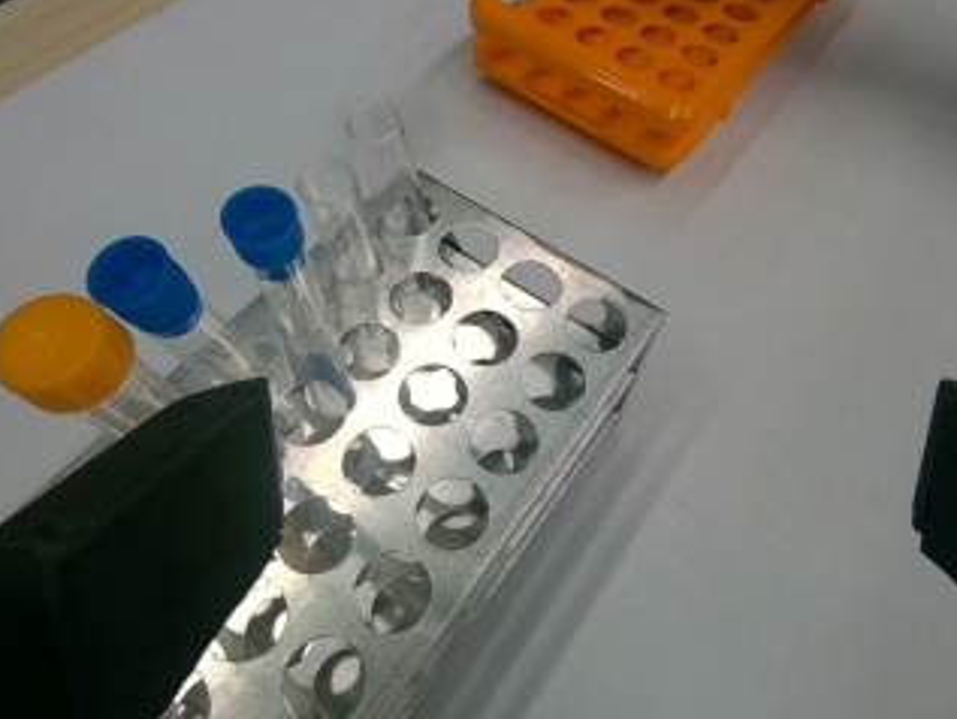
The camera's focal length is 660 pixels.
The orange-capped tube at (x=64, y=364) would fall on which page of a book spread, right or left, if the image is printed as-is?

left

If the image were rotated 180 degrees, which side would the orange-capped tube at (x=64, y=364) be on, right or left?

right

